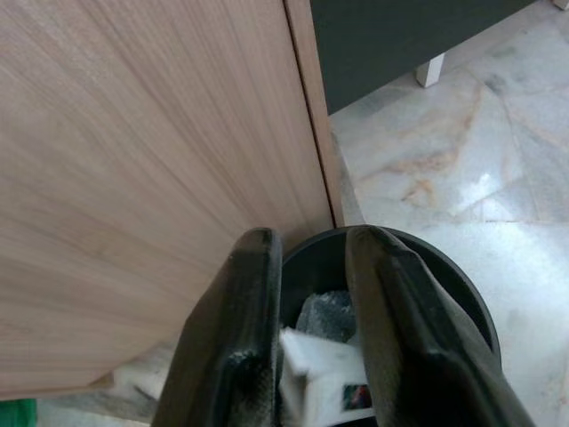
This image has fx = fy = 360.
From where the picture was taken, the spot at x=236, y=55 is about 0.251 meters away.
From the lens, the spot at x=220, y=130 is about 0.301 meters away.
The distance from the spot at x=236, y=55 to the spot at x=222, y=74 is 0.016 meters.
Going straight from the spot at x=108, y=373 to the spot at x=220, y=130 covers 0.661 meters.
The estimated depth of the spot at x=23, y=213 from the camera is 0.271 meters.
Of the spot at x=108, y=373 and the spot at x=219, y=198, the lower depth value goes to the spot at x=219, y=198.
